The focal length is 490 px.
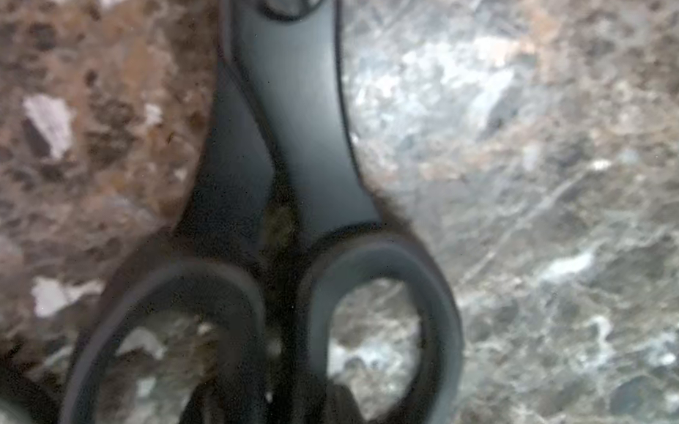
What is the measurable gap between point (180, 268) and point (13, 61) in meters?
0.04

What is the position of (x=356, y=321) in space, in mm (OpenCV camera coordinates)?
(2, 19, 98)

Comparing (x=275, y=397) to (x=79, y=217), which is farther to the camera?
(x=275, y=397)

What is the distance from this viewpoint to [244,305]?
7.6 centimetres

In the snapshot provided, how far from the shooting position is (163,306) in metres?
0.07

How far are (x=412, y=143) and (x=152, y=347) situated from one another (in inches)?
2.25

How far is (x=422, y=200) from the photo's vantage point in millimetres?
85

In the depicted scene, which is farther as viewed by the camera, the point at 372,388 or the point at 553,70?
the point at 372,388

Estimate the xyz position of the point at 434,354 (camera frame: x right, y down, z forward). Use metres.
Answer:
(0.017, 0.024, 0.099)

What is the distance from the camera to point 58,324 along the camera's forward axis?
8.2cm

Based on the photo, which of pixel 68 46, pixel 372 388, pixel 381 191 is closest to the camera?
pixel 68 46

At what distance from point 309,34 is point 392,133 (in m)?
0.02

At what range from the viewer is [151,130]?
6.6 cm

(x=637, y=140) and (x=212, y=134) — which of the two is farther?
(x=637, y=140)

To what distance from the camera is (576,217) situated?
0.313ft

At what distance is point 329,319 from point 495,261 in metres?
0.03

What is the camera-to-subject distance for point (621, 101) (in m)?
0.08

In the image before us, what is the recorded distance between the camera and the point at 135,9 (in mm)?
56

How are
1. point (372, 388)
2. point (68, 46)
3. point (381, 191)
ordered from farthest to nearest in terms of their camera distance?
1. point (372, 388)
2. point (381, 191)
3. point (68, 46)

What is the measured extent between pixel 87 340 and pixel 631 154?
0.305 feet

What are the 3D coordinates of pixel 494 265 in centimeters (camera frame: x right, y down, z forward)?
(2.7, 0.8, 9.8)

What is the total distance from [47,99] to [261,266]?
1.56 inches

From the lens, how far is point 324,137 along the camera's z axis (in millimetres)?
68
